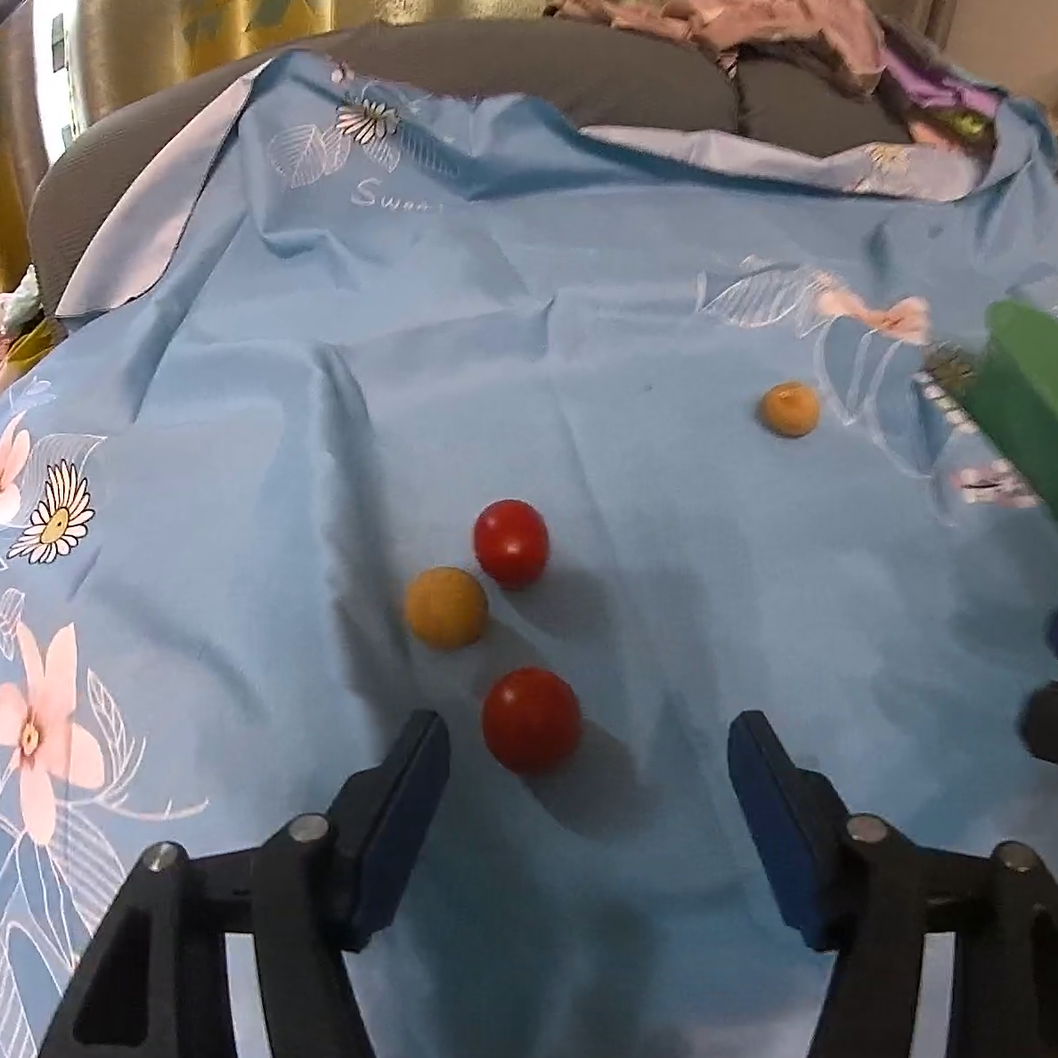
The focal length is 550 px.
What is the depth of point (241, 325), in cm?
25.0
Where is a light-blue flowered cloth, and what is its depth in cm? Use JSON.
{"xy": [400, 311], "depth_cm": 22.2}
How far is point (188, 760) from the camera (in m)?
0.13
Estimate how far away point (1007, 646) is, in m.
0.17
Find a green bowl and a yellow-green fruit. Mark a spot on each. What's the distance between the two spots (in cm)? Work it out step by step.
Green bowl: at (1033, 379), depth ~ 17.2 cm
Yellow-green fruit: at (444, 608), depth ~ 15.5 cm
Gap across the image ~ 25.6 cm
Depth gap = 17.2 - 15.5 = 1.7 cm
Total distance = sqrt(gap across the image**2 + depth gap**2) = sqrt(25.6**2 + 1.7**2) = 25.7 cm
